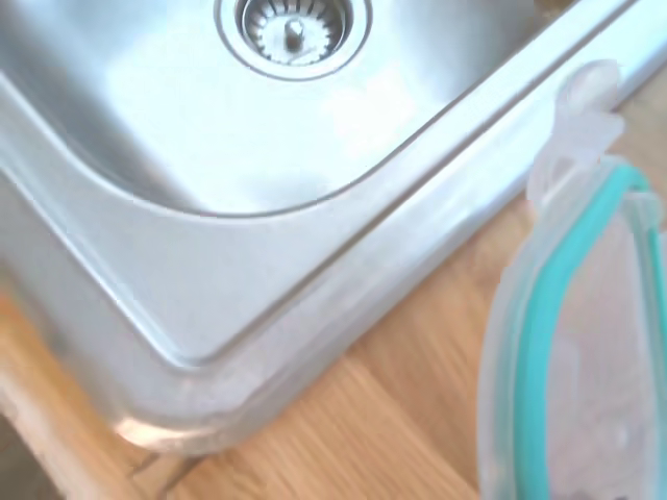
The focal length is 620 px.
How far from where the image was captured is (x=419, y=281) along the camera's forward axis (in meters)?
0.236

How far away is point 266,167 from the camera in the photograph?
0.279 meters

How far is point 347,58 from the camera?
0.974 ft

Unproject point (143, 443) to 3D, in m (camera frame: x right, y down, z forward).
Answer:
(-0.068, 0.065, 0.215)

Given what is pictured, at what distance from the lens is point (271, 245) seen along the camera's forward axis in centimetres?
23.5

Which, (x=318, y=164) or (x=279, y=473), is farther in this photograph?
(x=318, y=164)

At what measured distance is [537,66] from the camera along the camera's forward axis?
0.255 metres

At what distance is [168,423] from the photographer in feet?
0.692

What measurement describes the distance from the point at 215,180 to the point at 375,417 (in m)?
0.125

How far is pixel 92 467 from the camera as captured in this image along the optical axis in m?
0.214

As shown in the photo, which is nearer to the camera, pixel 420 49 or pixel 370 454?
pixel 370 454

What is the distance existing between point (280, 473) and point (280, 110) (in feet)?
0.523

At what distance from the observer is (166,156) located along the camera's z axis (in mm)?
279

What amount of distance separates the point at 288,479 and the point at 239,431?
24 mm

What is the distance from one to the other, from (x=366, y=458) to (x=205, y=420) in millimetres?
57

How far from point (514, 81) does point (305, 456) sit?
166mm

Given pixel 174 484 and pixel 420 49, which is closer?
pixel 174 484

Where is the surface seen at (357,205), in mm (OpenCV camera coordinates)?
(6, -18, 239)

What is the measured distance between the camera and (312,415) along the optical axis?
22.2cm

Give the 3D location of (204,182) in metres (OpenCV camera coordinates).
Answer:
(-0.061, -0.031, 0.276)

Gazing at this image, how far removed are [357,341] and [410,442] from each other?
0.040 metres
